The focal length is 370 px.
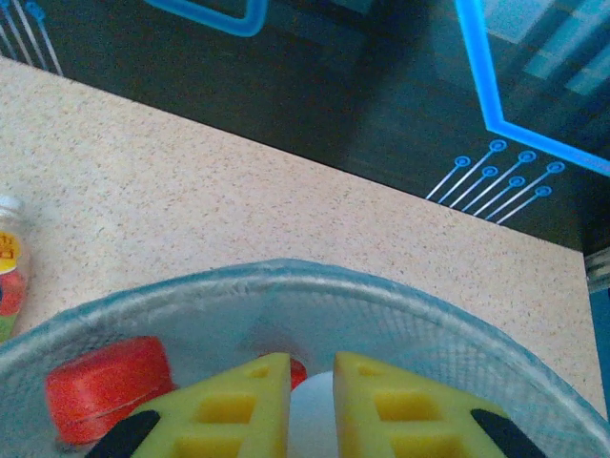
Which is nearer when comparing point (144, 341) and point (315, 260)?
point (144, 341)

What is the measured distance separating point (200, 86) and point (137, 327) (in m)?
0.388

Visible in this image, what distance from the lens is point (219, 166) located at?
1.516 ft

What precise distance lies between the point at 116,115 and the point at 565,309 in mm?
632

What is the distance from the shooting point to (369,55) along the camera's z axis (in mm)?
355

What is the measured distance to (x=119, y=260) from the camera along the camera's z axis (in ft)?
1.268

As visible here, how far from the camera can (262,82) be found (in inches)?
16.07

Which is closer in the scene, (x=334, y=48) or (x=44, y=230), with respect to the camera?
(x=334, y=48)

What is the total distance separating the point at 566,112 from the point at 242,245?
0.356 metres

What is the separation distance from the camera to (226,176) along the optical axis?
0.459m

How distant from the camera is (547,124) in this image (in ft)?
1.227

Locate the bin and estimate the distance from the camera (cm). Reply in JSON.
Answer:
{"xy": [286, 277], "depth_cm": 11.8}

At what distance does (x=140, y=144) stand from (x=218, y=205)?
124mm

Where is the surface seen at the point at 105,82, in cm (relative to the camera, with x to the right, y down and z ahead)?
(-24.9, -18.6, 45.7)

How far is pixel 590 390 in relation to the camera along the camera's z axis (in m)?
0.447

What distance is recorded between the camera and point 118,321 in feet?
0.337

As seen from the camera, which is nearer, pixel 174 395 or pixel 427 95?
pixel 174 395

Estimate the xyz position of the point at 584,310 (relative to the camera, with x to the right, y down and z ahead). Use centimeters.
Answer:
(37.5, 10.5, 49.8)
